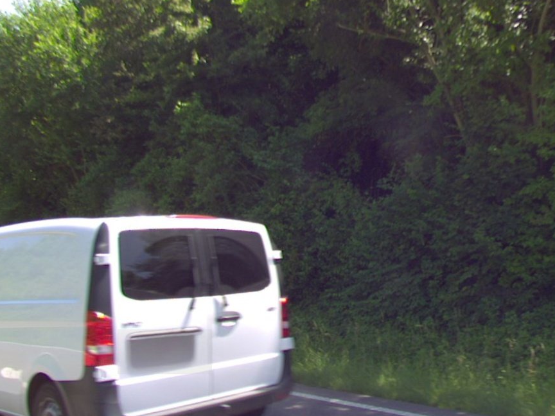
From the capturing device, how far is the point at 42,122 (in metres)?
23.8

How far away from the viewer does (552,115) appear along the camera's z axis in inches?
381

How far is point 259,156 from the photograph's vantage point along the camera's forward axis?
15.6 metres

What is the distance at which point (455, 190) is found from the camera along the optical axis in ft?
37.5

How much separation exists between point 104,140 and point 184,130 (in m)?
3.09

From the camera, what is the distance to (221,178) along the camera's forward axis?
16.1 m

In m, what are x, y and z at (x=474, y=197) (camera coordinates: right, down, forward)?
(3.46, -0.19, 10.92)

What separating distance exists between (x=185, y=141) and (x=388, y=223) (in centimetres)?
929

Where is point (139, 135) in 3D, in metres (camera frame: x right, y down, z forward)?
(-4.55, -2.33, 22.70)

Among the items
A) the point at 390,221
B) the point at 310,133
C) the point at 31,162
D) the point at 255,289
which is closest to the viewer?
the point at 255,289

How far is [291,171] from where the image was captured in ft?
51.0

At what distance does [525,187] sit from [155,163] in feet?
37.9

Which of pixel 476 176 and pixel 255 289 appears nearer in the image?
pixel 255 289

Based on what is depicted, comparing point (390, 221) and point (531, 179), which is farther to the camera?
point (390, 221)

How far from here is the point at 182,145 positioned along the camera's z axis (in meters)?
19.6

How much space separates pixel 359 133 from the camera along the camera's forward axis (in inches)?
650

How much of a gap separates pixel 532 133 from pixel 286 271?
27.1 ft

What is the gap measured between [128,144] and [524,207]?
50.4ft

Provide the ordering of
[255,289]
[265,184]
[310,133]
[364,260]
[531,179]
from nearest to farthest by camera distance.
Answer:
[255,289] < [364,260] < [531,179] < [310,133] < [265,184]

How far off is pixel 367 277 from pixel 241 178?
13.8m

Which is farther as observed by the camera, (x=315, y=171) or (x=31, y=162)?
(x=31, y=162)

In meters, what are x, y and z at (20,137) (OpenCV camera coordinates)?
(-9.54, -2.54, 25.86)

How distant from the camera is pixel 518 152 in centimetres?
1035
